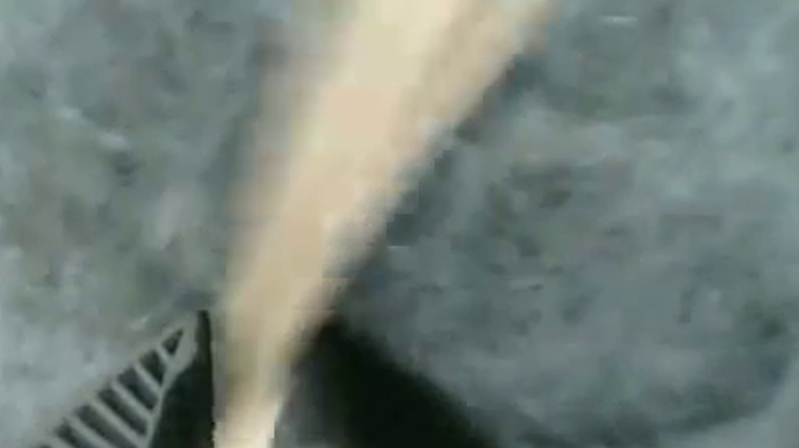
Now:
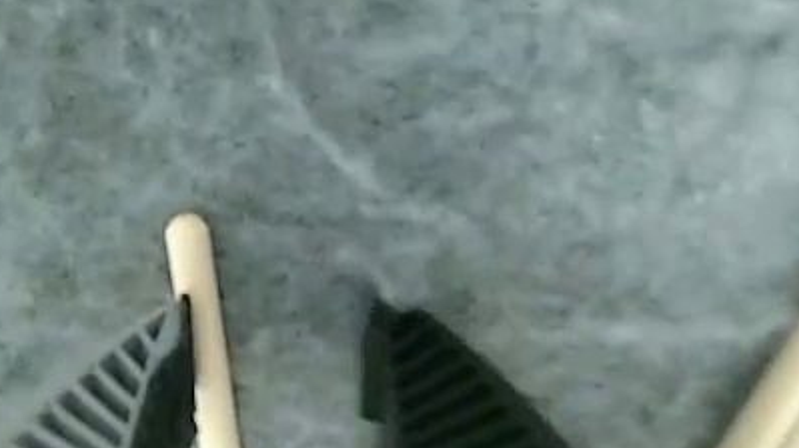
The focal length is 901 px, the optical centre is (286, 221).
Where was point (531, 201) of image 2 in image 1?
out of view
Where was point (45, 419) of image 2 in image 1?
on the gripper
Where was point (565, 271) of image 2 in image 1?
out of view
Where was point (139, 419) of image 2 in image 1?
on the gripper
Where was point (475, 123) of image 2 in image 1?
out of view
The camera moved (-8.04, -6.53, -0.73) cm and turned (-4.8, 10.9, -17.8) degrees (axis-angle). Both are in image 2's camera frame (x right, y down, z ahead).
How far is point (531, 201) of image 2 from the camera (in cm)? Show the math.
Same point in image 1: out of view, so can't triangulate
Estimated depth ~ 11.5 cm
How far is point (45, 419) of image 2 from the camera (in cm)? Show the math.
Same point in image 1: it moves with the camera, so can't triangulate
Estimated depth ~ 10.2 cm
